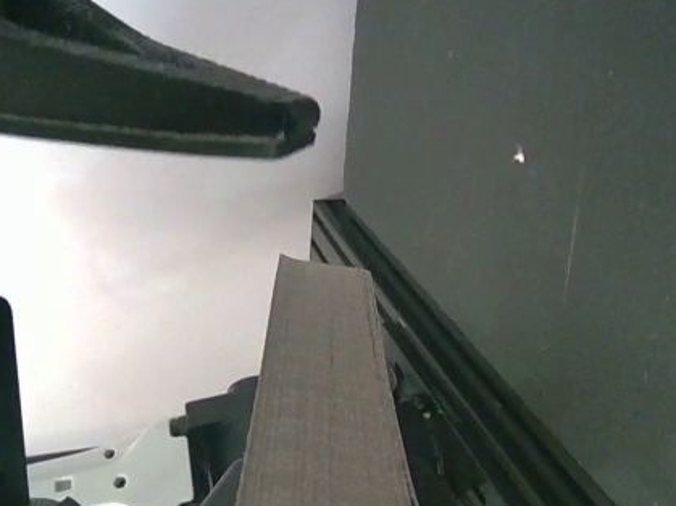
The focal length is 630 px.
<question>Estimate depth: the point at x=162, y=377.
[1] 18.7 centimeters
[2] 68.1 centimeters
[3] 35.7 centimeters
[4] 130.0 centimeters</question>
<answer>[2]</answer>
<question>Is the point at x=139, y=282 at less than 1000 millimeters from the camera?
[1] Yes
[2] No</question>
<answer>[1]</answer>
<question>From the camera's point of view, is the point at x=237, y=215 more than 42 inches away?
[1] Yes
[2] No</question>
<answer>[2]</answer>
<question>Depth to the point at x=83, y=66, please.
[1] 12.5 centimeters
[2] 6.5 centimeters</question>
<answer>[2]</answer>
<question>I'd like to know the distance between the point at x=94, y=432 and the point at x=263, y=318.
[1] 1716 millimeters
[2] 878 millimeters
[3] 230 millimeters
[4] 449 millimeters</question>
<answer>[3]</answer>
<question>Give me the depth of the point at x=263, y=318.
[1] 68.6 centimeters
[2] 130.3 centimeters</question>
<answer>[1]</answer>
